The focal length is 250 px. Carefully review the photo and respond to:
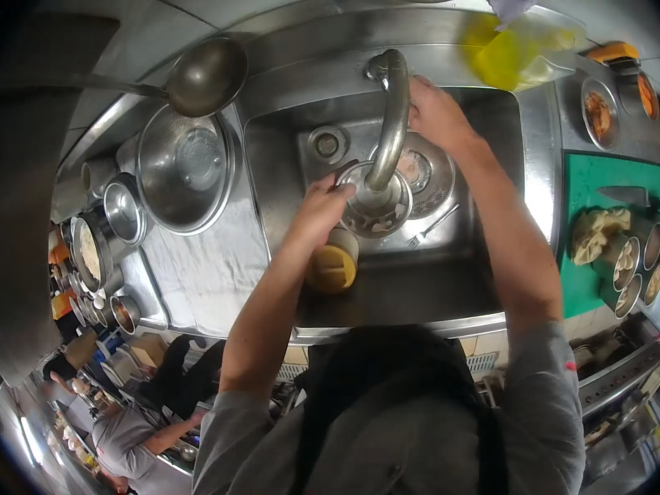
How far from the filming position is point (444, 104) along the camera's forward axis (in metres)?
0.28

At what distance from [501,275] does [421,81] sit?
284 millimetres

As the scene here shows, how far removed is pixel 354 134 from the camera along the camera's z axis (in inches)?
25.70

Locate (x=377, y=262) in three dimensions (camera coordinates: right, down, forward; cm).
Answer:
(15.9, 4.9, 83.9)

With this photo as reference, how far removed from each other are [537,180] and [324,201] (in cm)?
40.4

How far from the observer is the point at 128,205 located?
0.46 m

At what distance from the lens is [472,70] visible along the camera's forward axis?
0.30 metres

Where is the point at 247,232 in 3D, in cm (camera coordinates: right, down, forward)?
(-16.4, -2.9, 48.7)

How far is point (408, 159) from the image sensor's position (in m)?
0.61

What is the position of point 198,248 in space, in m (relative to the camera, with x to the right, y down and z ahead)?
(-0.302, 0.003, 0.526)

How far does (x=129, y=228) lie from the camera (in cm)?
47.5

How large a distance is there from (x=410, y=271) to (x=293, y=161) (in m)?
0.52

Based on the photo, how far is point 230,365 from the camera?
0.28m

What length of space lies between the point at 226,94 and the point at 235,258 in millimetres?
340

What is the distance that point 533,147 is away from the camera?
0.33m

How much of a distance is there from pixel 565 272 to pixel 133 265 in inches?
45.32

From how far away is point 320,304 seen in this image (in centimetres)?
70.0

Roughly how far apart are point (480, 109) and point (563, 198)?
0.906 ft
